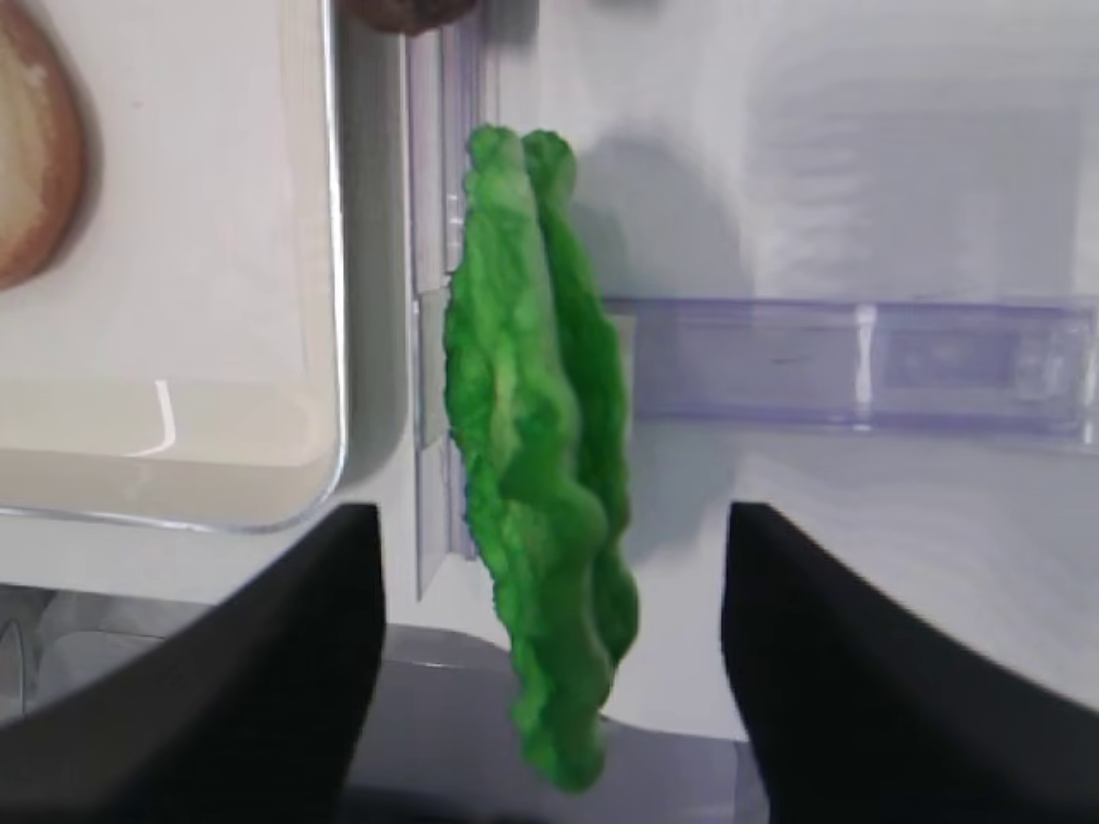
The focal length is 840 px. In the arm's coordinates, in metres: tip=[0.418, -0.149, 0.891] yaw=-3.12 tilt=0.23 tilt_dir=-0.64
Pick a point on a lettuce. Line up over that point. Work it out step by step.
Lettuce: at (534, 517)
Going straight down, the gripper lands at: (551, 557)
Gap right in the image ≈ 0.000 m
Gap up in the image ≈ 0.010 m
Image right, in the arm's axes = (cos(yaw), sin(yaw)) = (cos(-3.12), sin(-3.12)) = (-1.000, -0.022)
Image up, in the arm's axes = (-sin(yaw), cos(yaw)) = (0.022, -1.000)
Move = gap right · image right + gap up · image up = 0.000 · (-1.000, -0.022) + 0.010 · (0.022, -1.000) = (0.000, -0.010) m
New position = tip + move = (0.418, -0.149) + (0.000, -0.010) = (0.418, -0.159) m
Distance to move = √(0.000² + (-0.010)²) = 0.010 m
Lined up before moving (within 0.02 m)? 0.010 < 0.02, so yes
